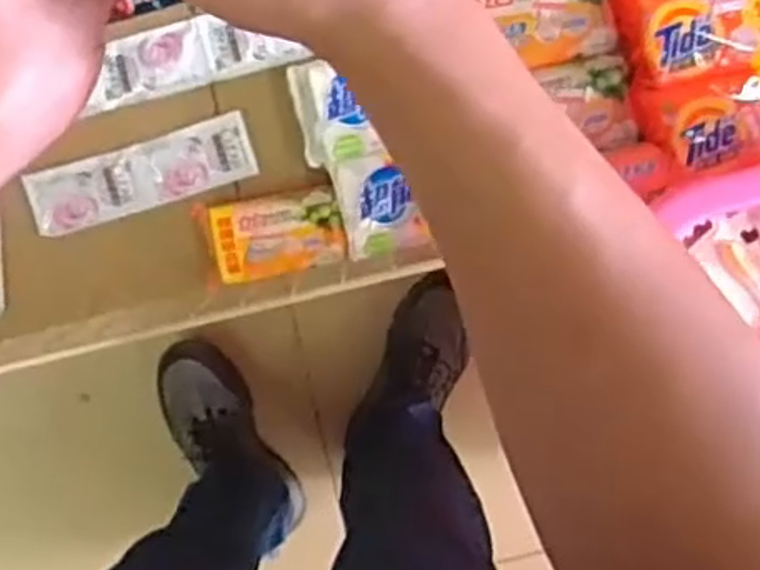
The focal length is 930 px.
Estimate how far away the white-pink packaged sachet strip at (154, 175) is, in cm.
65.7
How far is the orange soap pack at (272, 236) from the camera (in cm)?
65.5
